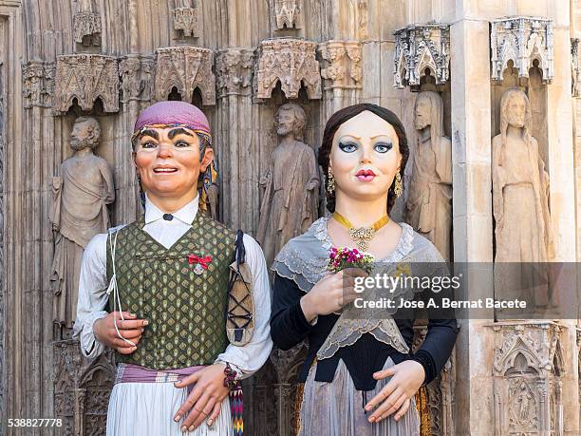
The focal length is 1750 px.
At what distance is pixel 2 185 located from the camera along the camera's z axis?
12.1 m

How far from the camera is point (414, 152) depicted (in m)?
11.2

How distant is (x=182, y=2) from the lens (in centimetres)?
1184

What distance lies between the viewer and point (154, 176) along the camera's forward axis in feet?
34.3

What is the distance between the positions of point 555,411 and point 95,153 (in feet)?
11.9

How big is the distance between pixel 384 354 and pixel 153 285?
1425 millimetres

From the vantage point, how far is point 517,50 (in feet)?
35.7

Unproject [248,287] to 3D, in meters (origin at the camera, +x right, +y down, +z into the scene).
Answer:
(-0.25, 0.41, 10.35)

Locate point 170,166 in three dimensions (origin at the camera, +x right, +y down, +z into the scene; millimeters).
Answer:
(-719, -307, 10453)

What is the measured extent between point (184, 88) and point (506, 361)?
2825 millimetres

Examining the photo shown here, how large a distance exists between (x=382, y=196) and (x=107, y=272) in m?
1.71

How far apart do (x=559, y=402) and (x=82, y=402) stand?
10.3 ft

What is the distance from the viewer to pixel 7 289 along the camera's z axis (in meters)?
12.0

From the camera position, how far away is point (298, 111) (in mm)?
11570

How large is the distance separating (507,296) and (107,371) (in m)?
2.73

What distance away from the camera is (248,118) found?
38.3ft

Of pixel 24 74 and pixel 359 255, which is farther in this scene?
pixel 24 74

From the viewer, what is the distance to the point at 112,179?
11.8 meters

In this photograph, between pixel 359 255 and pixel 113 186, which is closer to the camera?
pixel 359 255

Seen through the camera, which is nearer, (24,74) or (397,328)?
(397,328)

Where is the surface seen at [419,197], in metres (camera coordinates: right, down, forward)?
(0.81, -0.13, 11.05)
